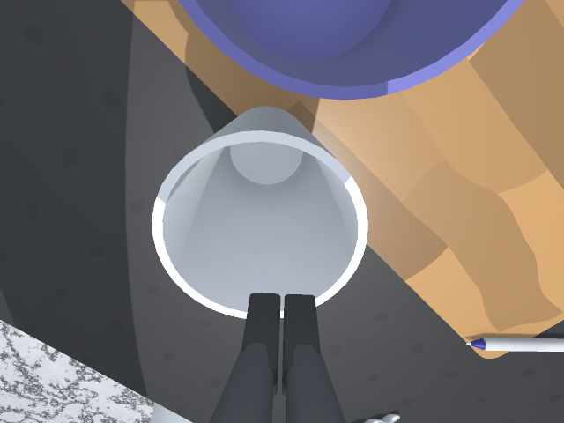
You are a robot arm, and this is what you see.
distance from camera to the pen at 519,344?
[1] 43.8 inches
[2] 10.2 inches
[3] 90.9 inches
[4] 21.1 inches
[2]
So how far away from us is the cup at 259,215 in this picture?
[1] 3.7 inches
[2] 6.9 inches
[3] 23.8 inches
[4] 12.8 inches
[2]
Depth to the spot at 207,85, please.
[1] 14.0 inches
[2] 7.3 inches
[2]
From the camera's viewpoint, is the spot at 439,1 closer in than the spot at 356,147?
[1] No
[2] Yes
[2]
I'd like to know which is nearer the camera: the spot at 16,291 or the spot at 32,350.
[1] the spot at 16,291
[2] the spot at 32,350
[1]
How much distance separates the camera from the spot at 398,208?
[1] 8.6 inches
[2] 15.4 inches
[3] 27.8 inches
[4] 4.8 inches
[1]
